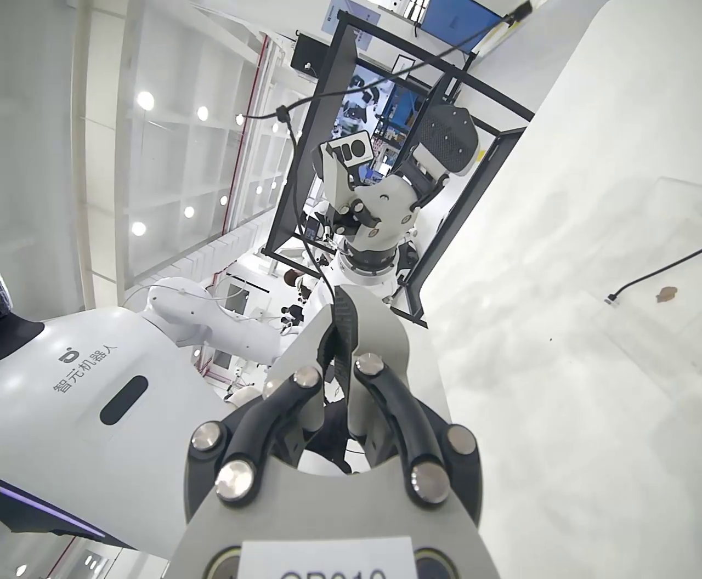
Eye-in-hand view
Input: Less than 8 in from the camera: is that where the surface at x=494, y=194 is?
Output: no
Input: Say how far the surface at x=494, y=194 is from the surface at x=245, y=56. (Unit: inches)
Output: approximately 179.6 in
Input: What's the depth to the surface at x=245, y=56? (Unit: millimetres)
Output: approximately 3382 mm
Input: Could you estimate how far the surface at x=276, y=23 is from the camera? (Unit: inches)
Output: approximately 114.9 in
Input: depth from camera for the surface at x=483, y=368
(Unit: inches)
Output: approximately 12.7 in
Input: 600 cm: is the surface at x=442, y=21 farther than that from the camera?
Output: no
